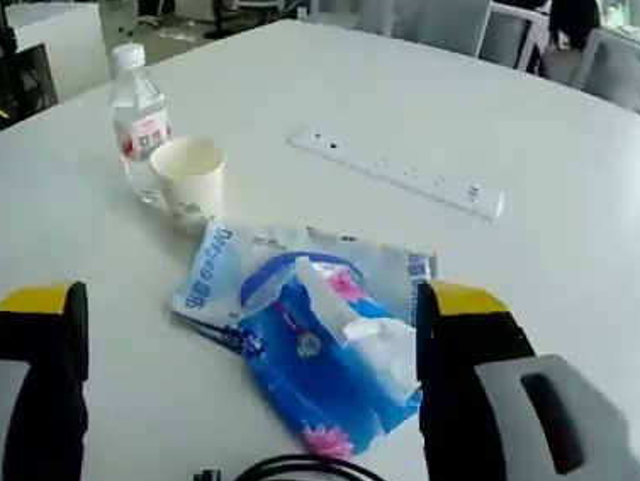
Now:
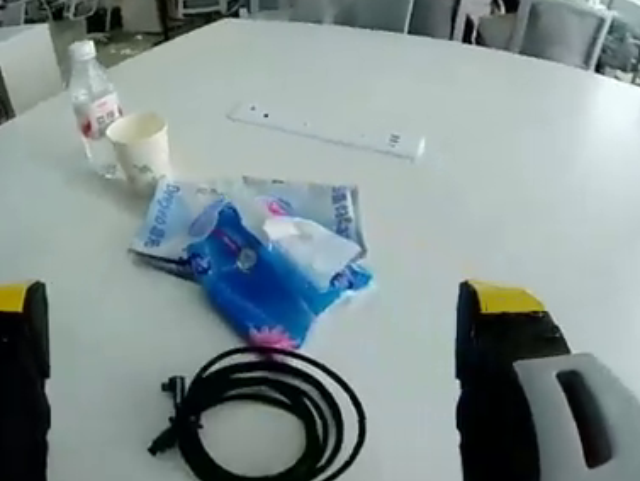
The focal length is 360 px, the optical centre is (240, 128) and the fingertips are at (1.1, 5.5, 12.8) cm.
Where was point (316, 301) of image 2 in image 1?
[390, 414]
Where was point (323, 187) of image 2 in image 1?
[398, 252]
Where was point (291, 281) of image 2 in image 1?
[363, 386]
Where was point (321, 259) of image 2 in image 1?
[401, 365]
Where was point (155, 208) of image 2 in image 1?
[202, 259]
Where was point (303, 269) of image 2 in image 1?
[379, 376]
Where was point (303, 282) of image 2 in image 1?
[377, 391]
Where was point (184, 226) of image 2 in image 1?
[233, 284]
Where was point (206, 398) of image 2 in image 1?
out of view
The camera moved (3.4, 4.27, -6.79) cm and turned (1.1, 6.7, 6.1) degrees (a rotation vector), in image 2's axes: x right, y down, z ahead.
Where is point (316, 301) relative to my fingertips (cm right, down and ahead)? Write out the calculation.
Match in image 1: (390, 414)
Lens distortion: too large to triangulate
Depth ≈ 22.0 cm
Right of the camera ≈ 5.1 cm
Down from the camera ≈ 11.7 cm
From the fingertips = (right, down, depth) - fingertips = (5.1, 11.7, 22.0) - (1.1, 5.5, 12.8) = (4.0, 6.2, 9.2) cm
Is that point where the fingertips would close? no
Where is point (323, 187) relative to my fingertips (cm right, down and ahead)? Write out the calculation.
Match in image 1: (398, 252)
Lens distortion: too large to triangulate
Depth ≈ 38.1 cm
Right of the camera ≈ 9.0 cm
Down from the camera ≈ 6.4 cm
From the fingertips = (right, down, depth) - fingertips = (9.0, 6.4, 38.1) - (1.1, 5.5, 12.8) = (7.9, 0.9, 25.3) cm
Is that point where the fingertips would close? no
